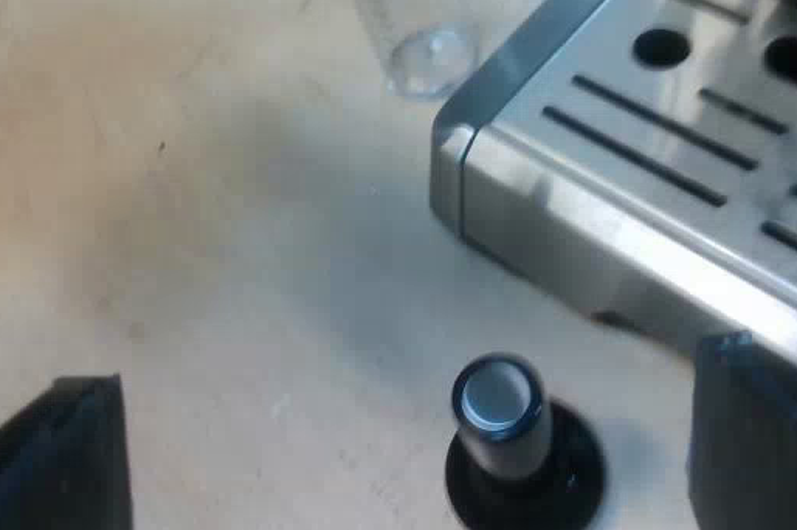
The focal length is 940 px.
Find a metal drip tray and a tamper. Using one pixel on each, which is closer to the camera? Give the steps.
Metal drip tray: pixel (752, 134), depth ≈ 28.9 cm
Tamper: pixel (512, 443), depth ≈ 24.7 cm
Compare the depths: 24.7 < 28.9
Closer: tamper
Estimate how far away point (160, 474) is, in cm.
33.7
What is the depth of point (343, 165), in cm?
39.3
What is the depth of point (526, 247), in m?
0.318
